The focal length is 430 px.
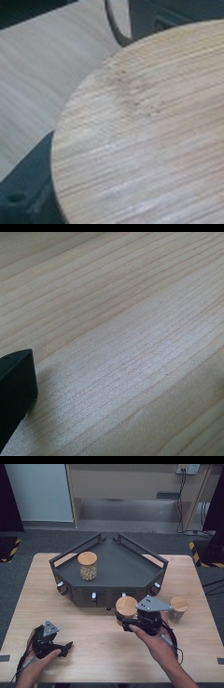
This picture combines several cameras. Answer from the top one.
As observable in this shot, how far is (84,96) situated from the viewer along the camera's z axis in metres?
0.084

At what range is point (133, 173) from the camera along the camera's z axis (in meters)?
0.069

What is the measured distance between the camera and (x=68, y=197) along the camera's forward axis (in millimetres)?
67

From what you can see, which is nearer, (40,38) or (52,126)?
(52,126)

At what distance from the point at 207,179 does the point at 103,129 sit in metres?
0.021

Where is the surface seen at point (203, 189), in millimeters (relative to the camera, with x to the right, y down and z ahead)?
(14, 12, 65)

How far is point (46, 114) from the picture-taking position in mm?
368

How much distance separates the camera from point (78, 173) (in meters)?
0.071

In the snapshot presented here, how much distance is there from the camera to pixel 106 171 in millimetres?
70

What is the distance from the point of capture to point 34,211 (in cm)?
7.3

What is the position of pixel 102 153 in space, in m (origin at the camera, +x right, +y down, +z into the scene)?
(-0.001, 0.007, 0.073)

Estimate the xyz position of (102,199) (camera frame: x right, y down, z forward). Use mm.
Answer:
(-1, 13, 66)

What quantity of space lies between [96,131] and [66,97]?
0.306 metres

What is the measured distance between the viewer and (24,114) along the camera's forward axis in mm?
373

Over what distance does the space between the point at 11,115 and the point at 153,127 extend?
1.013ft

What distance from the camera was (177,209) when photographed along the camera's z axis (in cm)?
6.3

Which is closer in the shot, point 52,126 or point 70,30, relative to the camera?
point 52,126

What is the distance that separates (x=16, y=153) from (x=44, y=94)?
0.073m

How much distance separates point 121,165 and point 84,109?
15mm

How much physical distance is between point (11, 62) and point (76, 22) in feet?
0.295
